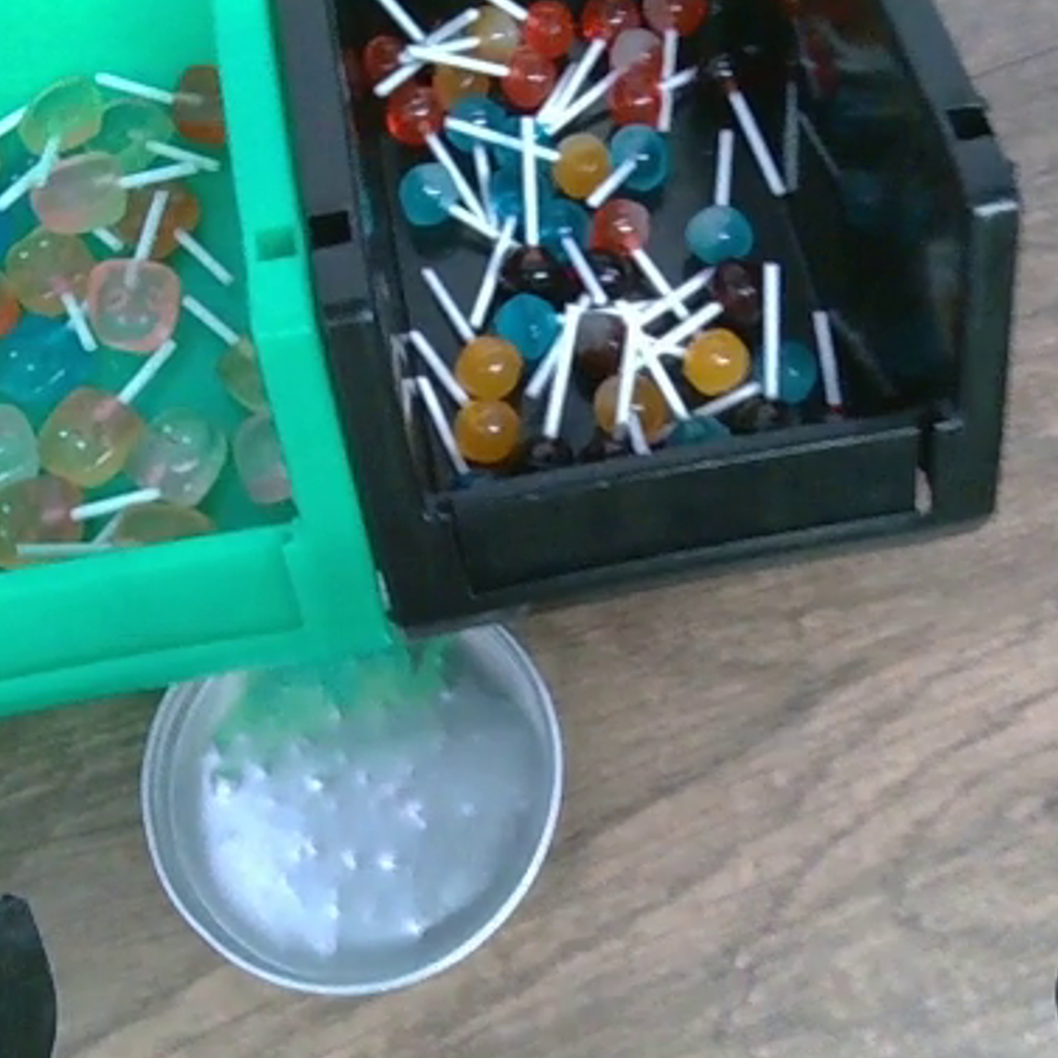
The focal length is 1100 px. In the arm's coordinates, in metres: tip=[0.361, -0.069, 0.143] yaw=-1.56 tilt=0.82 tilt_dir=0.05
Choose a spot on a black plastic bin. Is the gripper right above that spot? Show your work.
Black plastic bin: pixel (896, 239)
Spot straight below the gripper: (591, 980)
Gap right in the image ≈ 0.063 m
Gap up in the image ≈ 0.133 m
Image right, in the arm's axes = (cos(yaw), sin(yaw)) = (cos(-1.56), sin(-1.56)) = (0.011, -1.000)
Image up, in the arm's axes = (-sin(yaw), cos(yaw)) = (1.000, 0.011)
Move = gap right · image right + gap up · image up = 0.063 · (0.011, -1.000) + 0.133 · (1.000, 0.011) = (0.134, -0.062) m
New position = tip + move = (0.361, -0.069) + (0.134, -0.062) = (0.495, -0.131) m
Distance to move = √(0.134² + (-0.062)²) = 0.148 m
Lined up (within 0.02 m)? 0.148 ≥ 0.02, so no
